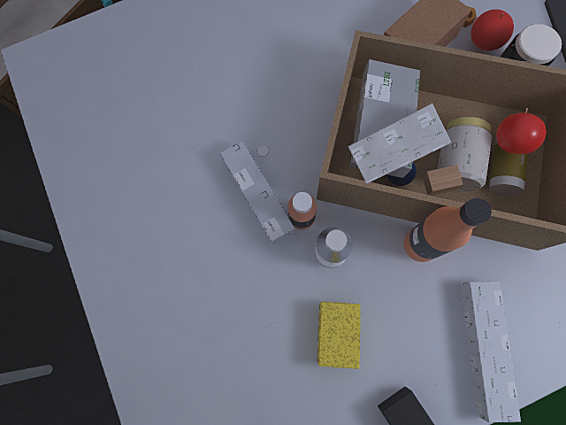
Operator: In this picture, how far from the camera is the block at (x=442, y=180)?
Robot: Approx. 61.9 cm.
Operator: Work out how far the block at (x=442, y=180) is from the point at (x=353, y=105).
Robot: Approx. 23.7 cm.
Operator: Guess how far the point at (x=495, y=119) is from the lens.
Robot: Approx. 74.7 cm.
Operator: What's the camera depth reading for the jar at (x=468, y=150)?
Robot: Approx. 65.4 cm.
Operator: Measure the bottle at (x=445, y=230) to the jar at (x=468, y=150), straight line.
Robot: Approx. 18.9 cm.
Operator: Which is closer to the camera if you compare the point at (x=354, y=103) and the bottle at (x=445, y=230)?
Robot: The bottle at (x=445, y=230).
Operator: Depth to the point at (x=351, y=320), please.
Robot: Approx. 63.6 cm.
